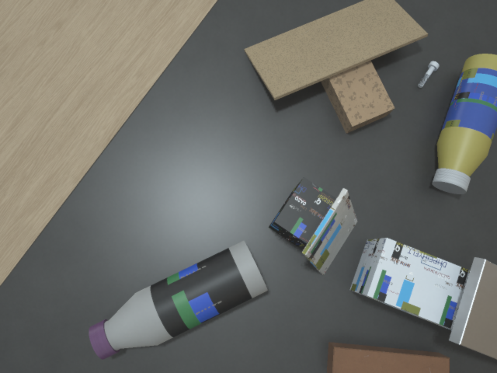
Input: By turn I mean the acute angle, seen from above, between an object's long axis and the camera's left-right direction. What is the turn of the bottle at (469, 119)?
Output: approx. 68°
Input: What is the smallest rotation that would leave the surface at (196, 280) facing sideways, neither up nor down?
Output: approx. 61°
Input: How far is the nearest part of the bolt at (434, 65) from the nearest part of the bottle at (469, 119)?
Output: approx. 2.2 cm
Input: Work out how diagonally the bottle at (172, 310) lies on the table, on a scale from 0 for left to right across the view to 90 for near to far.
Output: approx. 26°
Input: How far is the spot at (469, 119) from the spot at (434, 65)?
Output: approx. 7.4 cm
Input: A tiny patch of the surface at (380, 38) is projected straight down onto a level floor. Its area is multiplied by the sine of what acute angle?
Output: approx. 66°
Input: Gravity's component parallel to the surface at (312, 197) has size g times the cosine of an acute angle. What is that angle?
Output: approx. 90°
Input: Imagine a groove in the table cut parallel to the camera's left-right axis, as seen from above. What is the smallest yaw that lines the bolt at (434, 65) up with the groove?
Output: approx. 54°
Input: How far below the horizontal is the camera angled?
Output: approx. 81°
